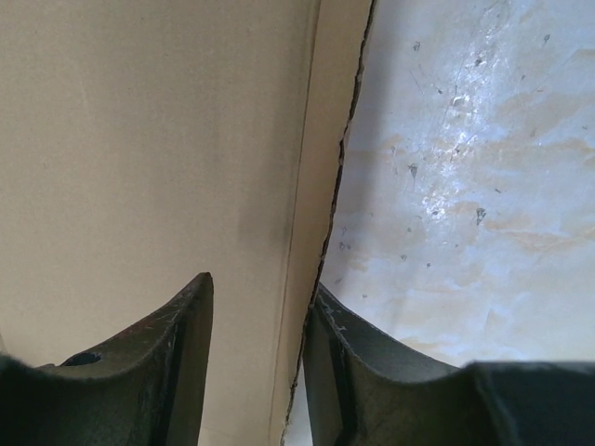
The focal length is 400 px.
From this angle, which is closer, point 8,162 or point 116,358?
point 116,358

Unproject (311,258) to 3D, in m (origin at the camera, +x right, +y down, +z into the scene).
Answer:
(0.006, 0.015, 0.172)

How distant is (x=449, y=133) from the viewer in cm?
14.0

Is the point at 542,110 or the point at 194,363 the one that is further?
the point at 542,110

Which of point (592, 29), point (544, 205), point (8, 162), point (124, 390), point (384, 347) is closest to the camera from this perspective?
point (124, 390)

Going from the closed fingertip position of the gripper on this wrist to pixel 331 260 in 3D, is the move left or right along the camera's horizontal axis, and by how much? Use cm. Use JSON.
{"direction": "right", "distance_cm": 3.0}

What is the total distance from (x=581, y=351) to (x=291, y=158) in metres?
0.14

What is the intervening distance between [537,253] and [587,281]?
22 millimetres

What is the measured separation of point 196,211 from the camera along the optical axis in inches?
6.66

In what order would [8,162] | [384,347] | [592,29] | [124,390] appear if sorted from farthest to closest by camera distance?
[8,162]
[592,29]
[384,347]
[124,390]

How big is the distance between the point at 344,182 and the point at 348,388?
9.7 cm

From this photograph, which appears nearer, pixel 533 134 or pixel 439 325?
pixel 533 134

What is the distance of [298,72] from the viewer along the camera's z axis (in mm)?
137

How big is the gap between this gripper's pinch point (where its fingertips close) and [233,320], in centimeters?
5.6

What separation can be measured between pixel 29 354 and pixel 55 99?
0.17m

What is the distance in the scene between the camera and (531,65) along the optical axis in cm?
12.7

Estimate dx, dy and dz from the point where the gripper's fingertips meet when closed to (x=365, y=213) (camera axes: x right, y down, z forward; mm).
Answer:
(42, -25, 11)

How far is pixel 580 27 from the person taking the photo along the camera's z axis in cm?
12.0

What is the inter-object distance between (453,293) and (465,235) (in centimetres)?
2.7

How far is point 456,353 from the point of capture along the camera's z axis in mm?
185

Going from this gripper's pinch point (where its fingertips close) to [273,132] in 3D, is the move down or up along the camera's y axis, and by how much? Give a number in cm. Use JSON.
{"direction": "up", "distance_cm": 5.5}

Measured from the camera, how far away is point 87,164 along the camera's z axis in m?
0.17

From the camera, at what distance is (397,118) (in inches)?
5.52

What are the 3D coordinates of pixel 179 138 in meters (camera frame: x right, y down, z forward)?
(-0.046, -0.033, 0.155)

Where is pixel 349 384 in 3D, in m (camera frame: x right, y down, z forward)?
(0.008, 0.027, 0.067)

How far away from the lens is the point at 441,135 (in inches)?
5.54

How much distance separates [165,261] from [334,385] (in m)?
0.13
